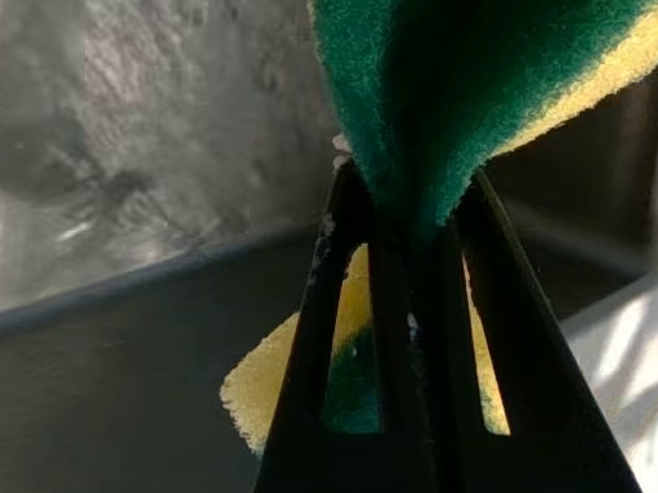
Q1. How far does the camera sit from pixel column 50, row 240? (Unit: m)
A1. Approximately 0.481 m

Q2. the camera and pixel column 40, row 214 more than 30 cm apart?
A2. Yes

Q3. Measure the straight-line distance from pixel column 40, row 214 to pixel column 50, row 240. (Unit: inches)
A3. Approximately 0.7 in

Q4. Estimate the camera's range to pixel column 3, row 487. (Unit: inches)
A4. Approximately 14.5 in

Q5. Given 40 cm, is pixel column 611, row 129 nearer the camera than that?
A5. No

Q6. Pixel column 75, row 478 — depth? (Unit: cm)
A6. Approximately 37.5 cm

